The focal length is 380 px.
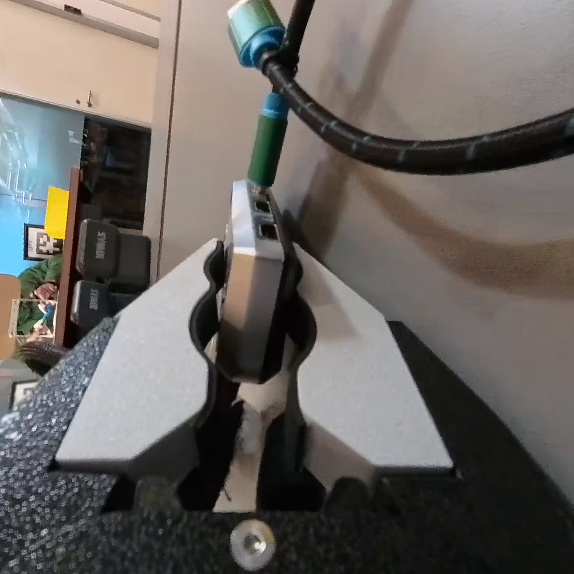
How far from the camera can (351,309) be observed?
101 millimetres

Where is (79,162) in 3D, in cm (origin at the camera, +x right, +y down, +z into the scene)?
(-207.4, -124.1, 352.7)

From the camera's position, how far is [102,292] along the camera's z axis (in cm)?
48.0

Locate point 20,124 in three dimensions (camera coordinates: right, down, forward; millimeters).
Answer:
(-2524, -1532, 3289)

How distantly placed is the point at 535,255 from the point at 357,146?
0.044m

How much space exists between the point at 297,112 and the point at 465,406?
9.2cm

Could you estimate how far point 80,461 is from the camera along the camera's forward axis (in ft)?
0.197

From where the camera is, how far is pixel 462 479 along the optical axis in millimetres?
65

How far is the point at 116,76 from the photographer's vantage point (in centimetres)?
372.7

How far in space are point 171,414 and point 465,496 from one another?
51 mm

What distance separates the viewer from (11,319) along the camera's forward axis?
4.511 ft

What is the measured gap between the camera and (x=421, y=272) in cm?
10.2

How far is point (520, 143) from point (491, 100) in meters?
0.031

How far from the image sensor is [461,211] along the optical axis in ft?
0.307

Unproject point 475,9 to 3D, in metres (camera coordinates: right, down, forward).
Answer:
(0.044, -0.067, 0.095)

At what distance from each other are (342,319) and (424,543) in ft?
0.170

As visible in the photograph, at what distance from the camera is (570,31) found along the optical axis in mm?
77
